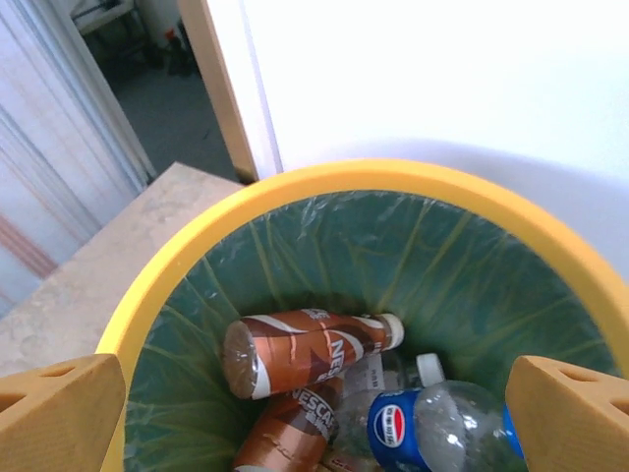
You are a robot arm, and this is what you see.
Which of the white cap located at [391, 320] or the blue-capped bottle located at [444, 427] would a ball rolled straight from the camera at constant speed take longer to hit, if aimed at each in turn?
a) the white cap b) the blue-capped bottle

a) the white cap

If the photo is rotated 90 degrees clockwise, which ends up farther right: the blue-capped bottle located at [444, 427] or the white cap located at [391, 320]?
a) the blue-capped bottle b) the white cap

b) the white cap

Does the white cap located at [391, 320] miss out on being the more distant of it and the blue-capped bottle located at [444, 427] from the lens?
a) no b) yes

a) no

